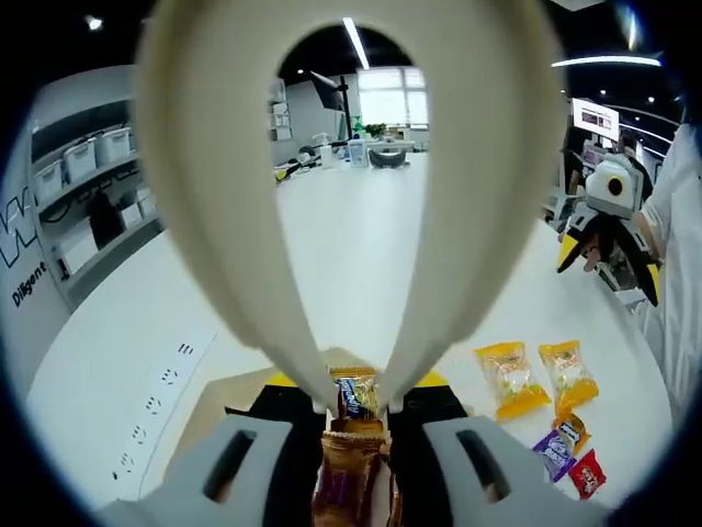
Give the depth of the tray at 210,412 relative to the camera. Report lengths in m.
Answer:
0.119
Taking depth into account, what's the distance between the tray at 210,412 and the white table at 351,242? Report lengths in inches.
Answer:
12.4
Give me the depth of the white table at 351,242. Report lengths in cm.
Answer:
37.9
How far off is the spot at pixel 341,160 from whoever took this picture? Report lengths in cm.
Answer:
127.0
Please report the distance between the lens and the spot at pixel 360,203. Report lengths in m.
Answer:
0.546
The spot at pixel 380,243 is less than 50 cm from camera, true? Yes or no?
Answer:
yes
